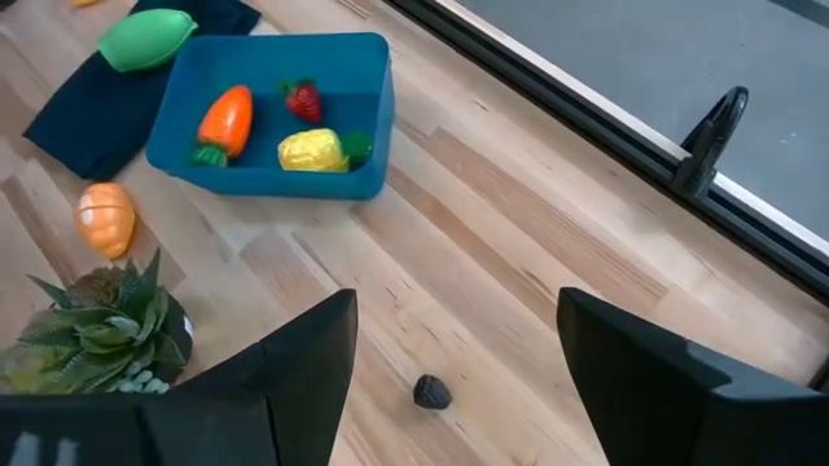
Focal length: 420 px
Would a gripper moving from the dark berry to the small strawberry located at (303,102) need to go leftward in the frame? Answer in JSON.
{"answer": "yes"}
Were the wrist camera rolled upside down about its lens axis, would the dark berry show up to the right or left of the blue tupperware? Answer in JSON.
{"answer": "left"}
During a left-to-right gripper sweep in the camera's view, is the carrot reached after or before the gripper's present spot? Answer in JSON.
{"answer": "before"}
If the blue tupperware is the target, which direction of camera turn would correct the aim, right or left? Answer in JSON.
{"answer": "left"}
If the photo were flipped horizontally, which side would the carrot be on, left or right? Answer in JSON.
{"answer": "right"}
Were the small strawberry located at (303,102) dragged directly away from the gripper, would it drift right or left in this view? Answer in JSON.
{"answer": "left"}
